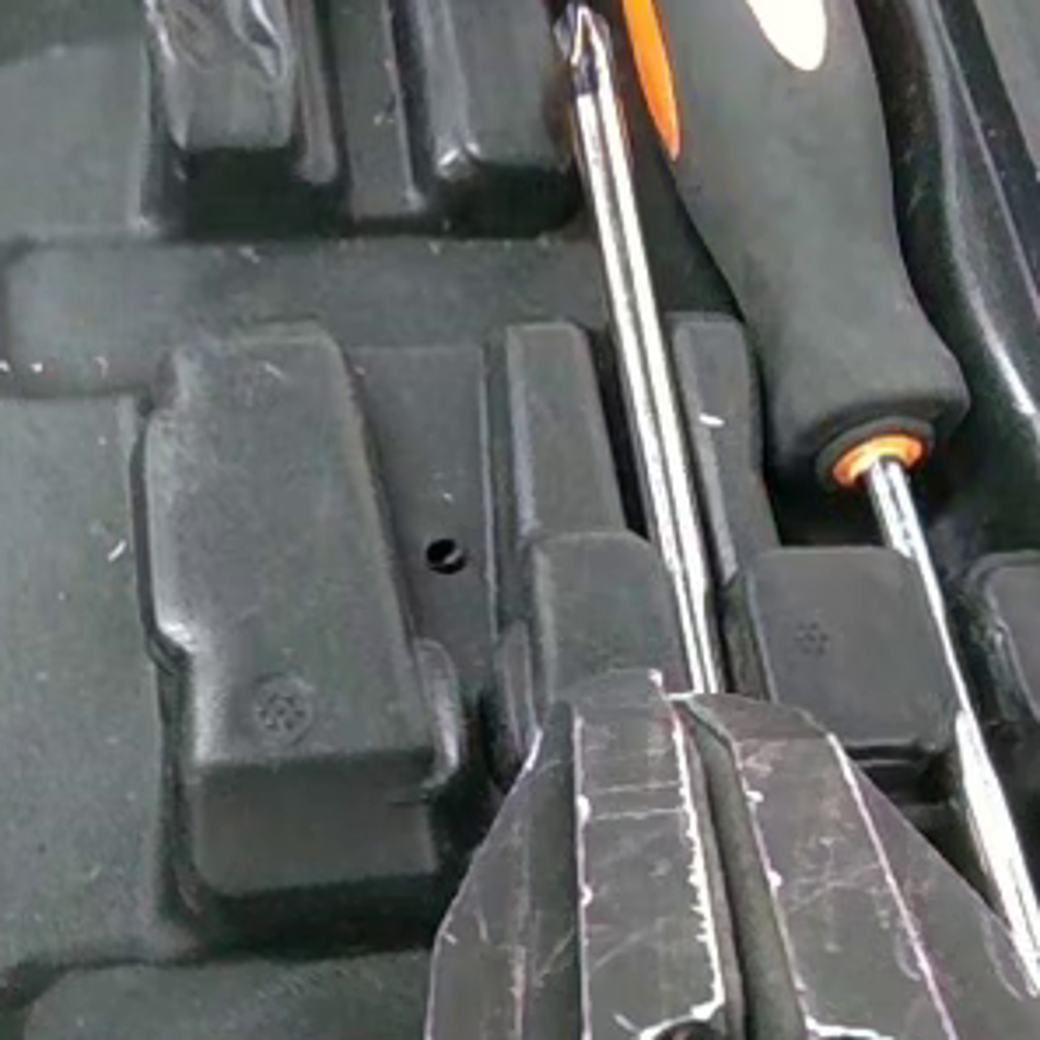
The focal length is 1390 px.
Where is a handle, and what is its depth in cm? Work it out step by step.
Position in the image: (775, 117)
Edge pixels: (676, 188), (885, 129)
Apparent size = sqrt((885 - 676)**2 + (188 - 129)**2) = 217 px
True size ~ 2.2 cm
Depth = focal length * true size / apparent size = 1390 * 2.2 / 217 = 14.1 cm
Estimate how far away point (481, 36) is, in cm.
15.0
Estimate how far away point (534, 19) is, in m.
0.152
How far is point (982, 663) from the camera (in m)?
0.124
